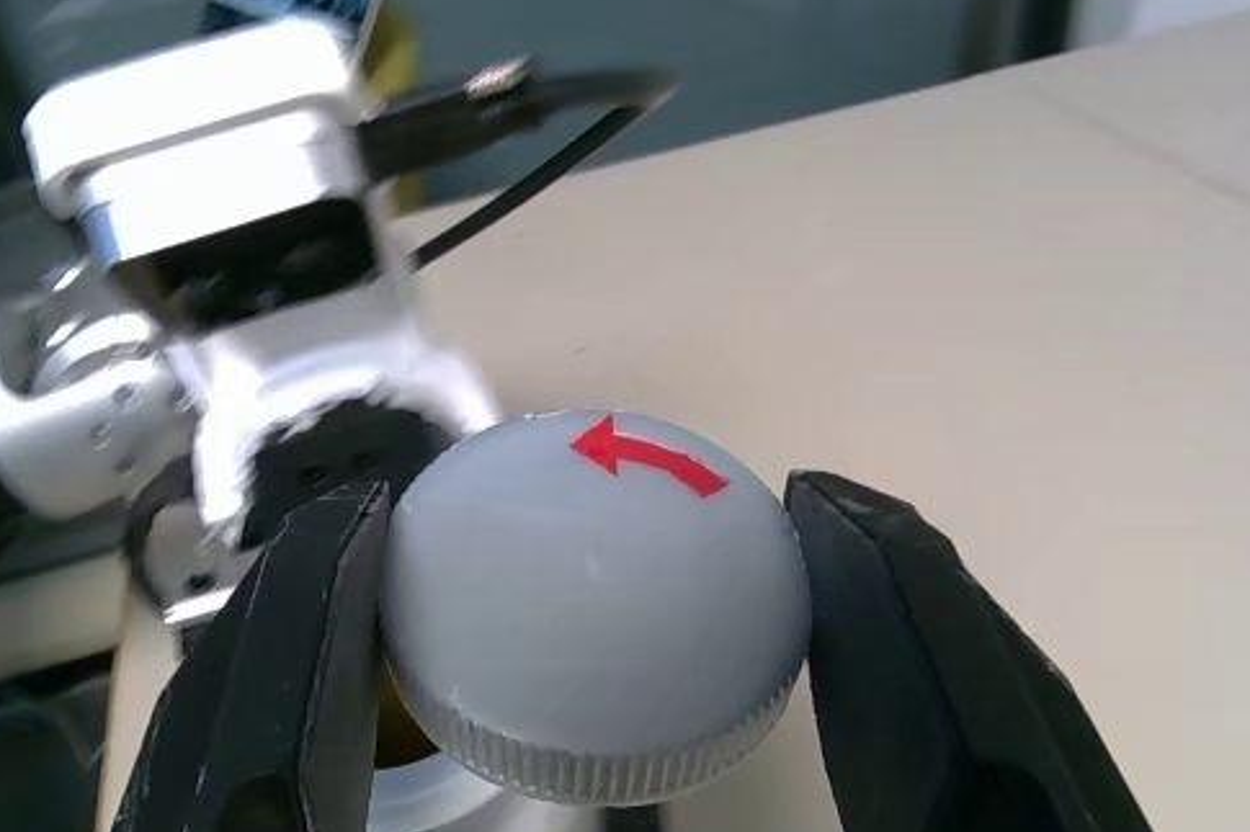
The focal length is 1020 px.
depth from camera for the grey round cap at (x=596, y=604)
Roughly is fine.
Close to 11 cm.
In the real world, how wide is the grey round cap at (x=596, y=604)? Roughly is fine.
Maybe 5 cm.
